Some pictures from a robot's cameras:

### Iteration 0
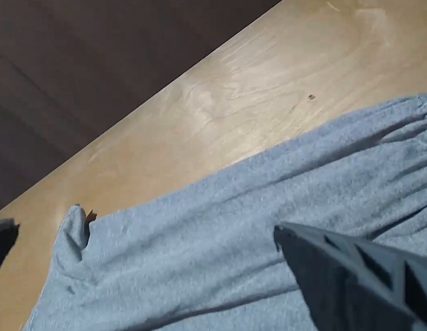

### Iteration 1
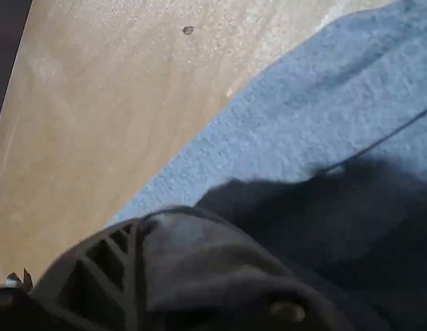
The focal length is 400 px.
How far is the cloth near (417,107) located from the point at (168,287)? 67 mm
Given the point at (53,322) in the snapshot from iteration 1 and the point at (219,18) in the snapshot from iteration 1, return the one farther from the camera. the point at (219,18) in the snapshot from iteration 1
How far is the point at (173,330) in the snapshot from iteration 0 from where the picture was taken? 269 mm
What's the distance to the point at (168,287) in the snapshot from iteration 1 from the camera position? 87 mm
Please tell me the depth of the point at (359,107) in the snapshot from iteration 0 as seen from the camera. 296 mm
